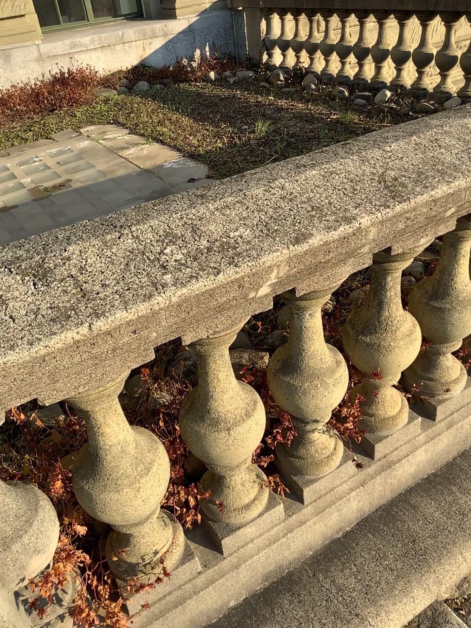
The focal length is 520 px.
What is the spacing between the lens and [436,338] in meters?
1.51

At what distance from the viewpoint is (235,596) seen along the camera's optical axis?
138cm

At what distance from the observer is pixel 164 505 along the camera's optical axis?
1.28 metres

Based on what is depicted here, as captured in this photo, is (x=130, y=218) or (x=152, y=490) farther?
(x=152, y=490)

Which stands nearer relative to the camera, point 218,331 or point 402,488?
point 218,331

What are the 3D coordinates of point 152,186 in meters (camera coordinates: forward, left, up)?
(3.43, 0.54, 0.80)

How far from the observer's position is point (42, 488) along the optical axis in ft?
3.75

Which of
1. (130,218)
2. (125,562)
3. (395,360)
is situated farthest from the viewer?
(395,360)

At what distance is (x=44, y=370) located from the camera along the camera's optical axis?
0.76 m

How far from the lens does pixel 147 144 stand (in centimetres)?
423

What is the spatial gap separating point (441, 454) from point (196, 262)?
4.04ft

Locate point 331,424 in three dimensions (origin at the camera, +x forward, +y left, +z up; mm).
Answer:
(1404, -261, -316)

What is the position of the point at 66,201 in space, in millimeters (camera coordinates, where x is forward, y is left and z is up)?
(3268, 1055, 666)

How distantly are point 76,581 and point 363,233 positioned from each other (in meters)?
0.92

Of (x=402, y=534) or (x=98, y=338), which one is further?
(x=402, y=534)

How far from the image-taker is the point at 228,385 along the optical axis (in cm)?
115

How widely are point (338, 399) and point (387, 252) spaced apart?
1.31 feet

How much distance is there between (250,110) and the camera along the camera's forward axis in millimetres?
4621

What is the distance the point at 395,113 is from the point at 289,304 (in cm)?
391

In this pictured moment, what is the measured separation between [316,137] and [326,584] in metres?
3.20

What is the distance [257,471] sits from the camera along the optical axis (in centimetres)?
137

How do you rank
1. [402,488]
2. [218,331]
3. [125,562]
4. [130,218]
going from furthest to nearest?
[402,488], [125,562], [218,331], [130,218]

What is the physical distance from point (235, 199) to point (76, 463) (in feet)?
2.17
